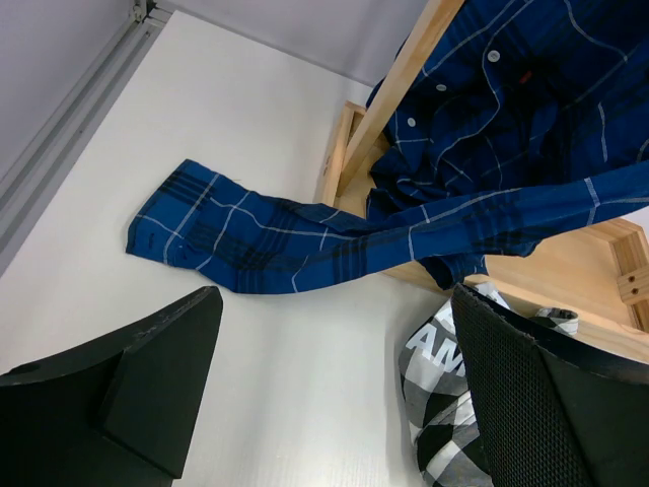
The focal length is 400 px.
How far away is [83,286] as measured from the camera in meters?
0.38

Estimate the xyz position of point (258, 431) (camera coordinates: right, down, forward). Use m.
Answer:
(-0.067, 0.175, 0.369)

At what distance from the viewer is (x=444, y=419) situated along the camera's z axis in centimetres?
37.7

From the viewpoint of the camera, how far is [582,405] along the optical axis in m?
0.07

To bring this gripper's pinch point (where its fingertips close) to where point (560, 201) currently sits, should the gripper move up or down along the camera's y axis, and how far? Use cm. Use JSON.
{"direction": "up", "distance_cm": 4.7}

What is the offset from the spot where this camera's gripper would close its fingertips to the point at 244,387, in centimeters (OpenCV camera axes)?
(-8.4, 12.0, 23.5)

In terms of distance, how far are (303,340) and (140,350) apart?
1.146ft

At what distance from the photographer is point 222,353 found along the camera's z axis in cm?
39.3

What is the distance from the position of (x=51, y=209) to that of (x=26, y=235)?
35 mm

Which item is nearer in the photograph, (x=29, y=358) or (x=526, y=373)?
(x=526, y=373)

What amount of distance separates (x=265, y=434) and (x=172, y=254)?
0.660 feet

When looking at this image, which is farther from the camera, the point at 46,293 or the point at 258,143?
the point at 258,143

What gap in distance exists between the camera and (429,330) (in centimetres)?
43.5

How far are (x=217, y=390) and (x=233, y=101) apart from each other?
1.310 feet

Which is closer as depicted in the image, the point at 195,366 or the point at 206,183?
the point at 195,366

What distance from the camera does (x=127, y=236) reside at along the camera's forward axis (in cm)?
41.9

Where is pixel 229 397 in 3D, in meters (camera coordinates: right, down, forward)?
(-0.095, 0.145, 0.375)

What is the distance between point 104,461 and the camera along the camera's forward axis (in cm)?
7.7

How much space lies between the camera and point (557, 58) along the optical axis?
0.38 metres

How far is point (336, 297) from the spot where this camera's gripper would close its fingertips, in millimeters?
324

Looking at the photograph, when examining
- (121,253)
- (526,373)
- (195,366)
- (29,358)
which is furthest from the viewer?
(121,253)

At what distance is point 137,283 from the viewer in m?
0.40

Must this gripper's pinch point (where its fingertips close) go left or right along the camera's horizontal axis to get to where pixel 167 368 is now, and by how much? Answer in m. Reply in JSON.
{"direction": "left", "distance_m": 0.044}

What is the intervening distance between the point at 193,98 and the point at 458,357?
1.572 feet

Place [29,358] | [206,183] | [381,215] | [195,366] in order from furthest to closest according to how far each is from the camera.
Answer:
[381,215]
[206,183]
[29,358]
[195,366]

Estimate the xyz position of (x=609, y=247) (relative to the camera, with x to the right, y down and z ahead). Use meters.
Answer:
(0.505, 0.005, 0.707)

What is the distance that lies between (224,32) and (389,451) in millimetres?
654
